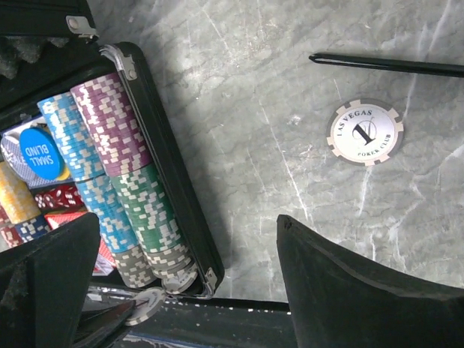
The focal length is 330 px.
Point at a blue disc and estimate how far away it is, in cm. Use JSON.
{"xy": [40, 151], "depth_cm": 28.6}
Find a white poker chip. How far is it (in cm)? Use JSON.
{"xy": [364, 134], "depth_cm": 18.5}
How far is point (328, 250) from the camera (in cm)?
9.7
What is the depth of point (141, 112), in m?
0.22
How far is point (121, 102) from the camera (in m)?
0.22
